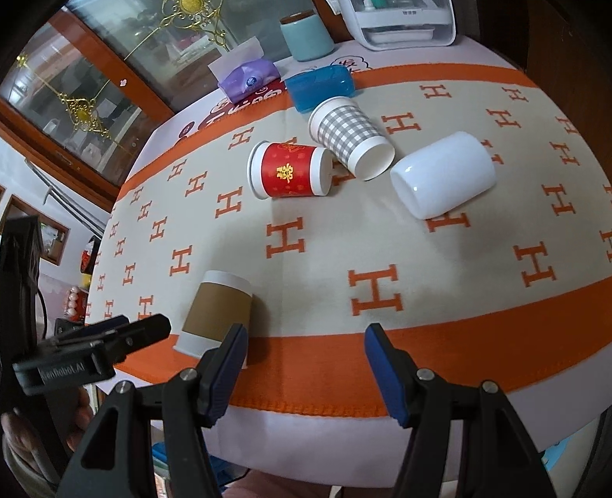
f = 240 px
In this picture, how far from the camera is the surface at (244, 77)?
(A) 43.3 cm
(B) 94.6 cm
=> (A) 43.3 cm
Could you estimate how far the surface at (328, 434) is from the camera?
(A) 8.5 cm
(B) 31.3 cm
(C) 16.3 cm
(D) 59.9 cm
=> (C) 16.3 cm
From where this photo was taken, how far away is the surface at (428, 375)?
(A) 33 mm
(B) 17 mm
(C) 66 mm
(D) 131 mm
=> (C) 66 mm
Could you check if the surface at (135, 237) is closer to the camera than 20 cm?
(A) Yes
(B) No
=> (B) No
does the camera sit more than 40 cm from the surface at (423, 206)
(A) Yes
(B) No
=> (B) No
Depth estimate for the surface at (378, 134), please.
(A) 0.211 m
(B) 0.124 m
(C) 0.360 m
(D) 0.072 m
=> (A) 0.211 m
